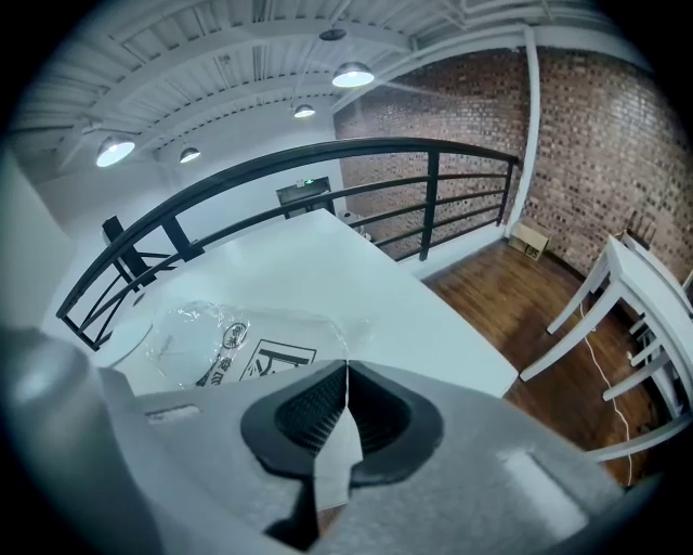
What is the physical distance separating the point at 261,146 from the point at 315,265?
18.278 feet

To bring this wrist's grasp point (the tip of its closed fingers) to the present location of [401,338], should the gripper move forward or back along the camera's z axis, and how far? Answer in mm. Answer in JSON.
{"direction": "forward", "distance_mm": 47}

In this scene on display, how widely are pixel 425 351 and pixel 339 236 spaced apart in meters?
0.277

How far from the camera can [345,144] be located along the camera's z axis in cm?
57.8

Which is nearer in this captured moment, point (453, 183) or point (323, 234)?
point (323, 234)

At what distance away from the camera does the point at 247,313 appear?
21.2cm

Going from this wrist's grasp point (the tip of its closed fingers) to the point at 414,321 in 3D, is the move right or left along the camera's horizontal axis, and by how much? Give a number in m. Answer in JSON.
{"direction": "right", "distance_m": 0.078}

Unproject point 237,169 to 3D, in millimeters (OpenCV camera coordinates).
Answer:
(-411, -406, 474)

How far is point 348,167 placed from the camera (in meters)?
4.830

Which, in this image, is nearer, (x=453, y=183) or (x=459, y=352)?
(x=459, y=352)

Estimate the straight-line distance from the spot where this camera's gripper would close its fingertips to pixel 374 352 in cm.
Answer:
5.6

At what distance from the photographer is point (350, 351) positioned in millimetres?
154

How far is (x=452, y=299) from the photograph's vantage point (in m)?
1.142

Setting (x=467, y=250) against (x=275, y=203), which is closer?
(x=467, y=250)

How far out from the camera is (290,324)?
19.0 centimetres

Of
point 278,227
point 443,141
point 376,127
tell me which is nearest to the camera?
point 278,227

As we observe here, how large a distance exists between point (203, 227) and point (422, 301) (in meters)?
5.969

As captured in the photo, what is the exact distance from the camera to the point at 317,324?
0.184 metres

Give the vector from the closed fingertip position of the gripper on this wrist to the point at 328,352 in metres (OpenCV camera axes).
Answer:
(-0.012, 0.022, 0.050)

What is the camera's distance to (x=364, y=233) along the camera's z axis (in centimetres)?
524.4

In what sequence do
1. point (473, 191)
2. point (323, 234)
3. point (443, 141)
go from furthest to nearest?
point (473, 191) → point (443, 141) → point (323, 234)

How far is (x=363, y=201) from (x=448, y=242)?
4.035 metres

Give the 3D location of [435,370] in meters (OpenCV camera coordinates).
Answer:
(0.078, 0.081, 0.123)

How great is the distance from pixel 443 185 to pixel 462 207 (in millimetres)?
502

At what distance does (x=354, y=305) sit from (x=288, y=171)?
5.757 meters

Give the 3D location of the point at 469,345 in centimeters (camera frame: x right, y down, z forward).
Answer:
(11.9, 6.5, 13.2)

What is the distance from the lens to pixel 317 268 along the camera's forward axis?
0.882ft
